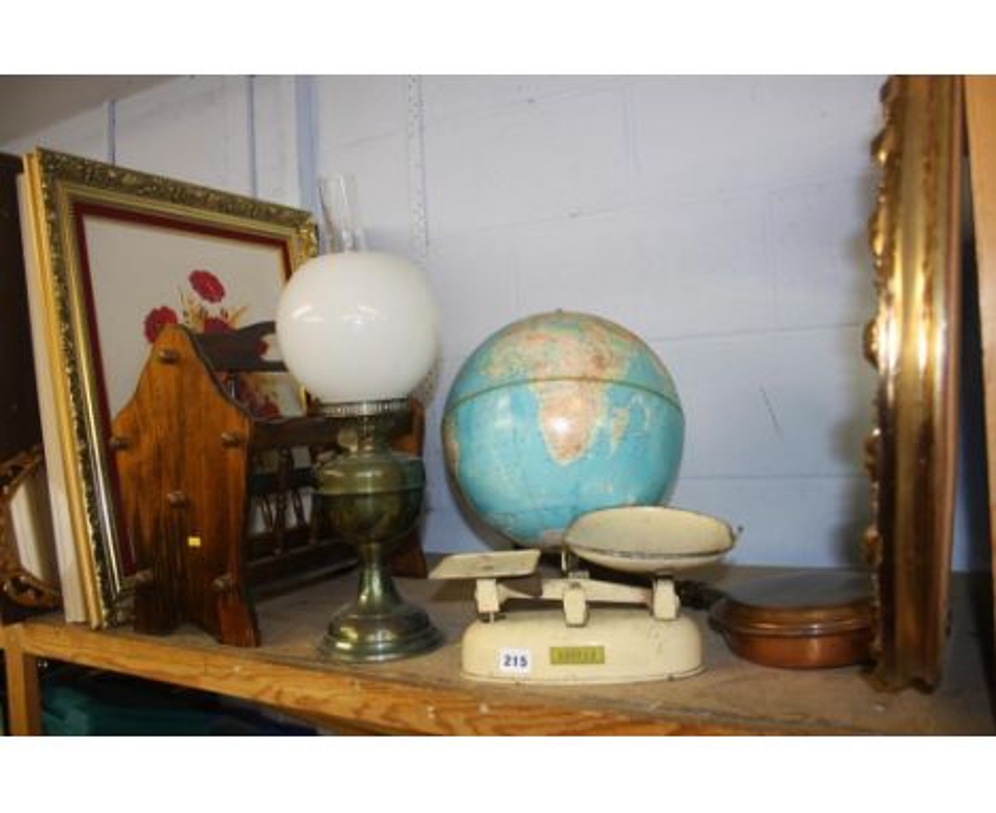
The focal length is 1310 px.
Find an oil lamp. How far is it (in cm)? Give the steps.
Pixel: (367, 403)
Edge pixels: (354, 237), (384, 658)
Size in pixels = sqrt((384 - 354)^2 + (658 - 237)^2) = 422 px
Real size ≈ 50.5 cm
Depth = focal length * real size / size in pixels = 1310 * 50.5 / 422 = 156.8 cm
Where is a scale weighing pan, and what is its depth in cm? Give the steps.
Pixel: (650, 539)
Edge pixels: (565, 539), (735, 541)
Size in pixels = sqrt((735 - 565)^2 + (541 - 539)^2) = 170 px
Real size ≈ 19.3 cm
Depth = focal length * real size / size in pixels = 1310 * 19.3 / 170 = 148.7 cm
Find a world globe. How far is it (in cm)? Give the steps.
Pixel: (560, 426)
Edge pixels: (447, 467), (673, 384)
Size in pixels = sqrt((673 - 447)^2 + (467 - 384)^2) = 241 px
Real size ≈ 30.2 cm
Depth = focal length * real size / size in pixels = 1310 * 30.2 / 241 = 164.2 cm
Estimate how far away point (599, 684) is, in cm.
142.6
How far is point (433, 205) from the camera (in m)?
2.23
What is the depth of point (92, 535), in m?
1.75
